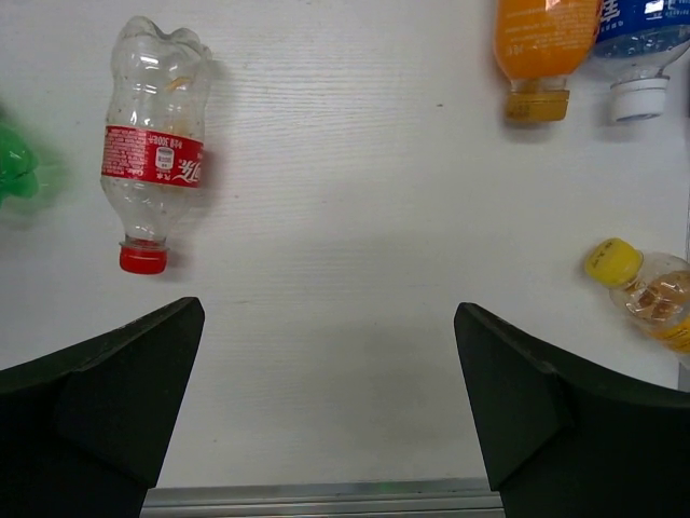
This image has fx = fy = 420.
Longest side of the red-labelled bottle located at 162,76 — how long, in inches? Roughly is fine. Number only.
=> 6
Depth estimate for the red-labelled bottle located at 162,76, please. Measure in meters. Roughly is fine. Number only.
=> 0.26
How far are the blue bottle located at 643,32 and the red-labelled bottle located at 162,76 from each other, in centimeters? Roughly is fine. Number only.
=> 30
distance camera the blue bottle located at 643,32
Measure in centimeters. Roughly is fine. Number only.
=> 26
